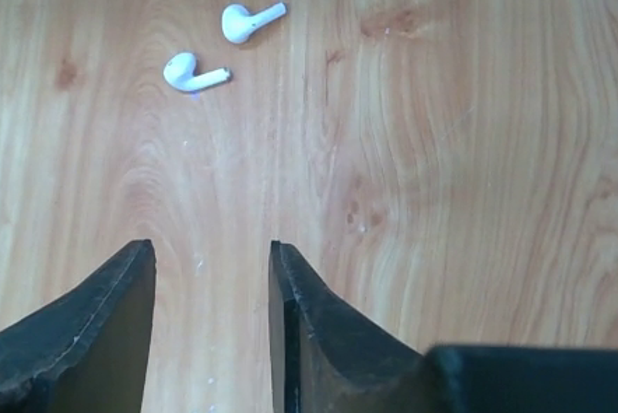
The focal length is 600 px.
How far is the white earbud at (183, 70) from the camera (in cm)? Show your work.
Actual span ≈ 2.6 cm
Edges: (166, 63), (215, 85)
Span in the image = √((215 - 166)² + (85 - 63)²) = 54 px
Distance from the camera = focal length · actual span / span in the image = 600 · 2.6 / 54 = 28.9 cm
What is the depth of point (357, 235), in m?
0.269
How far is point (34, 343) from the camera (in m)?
0.085
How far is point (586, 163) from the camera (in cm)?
24.8
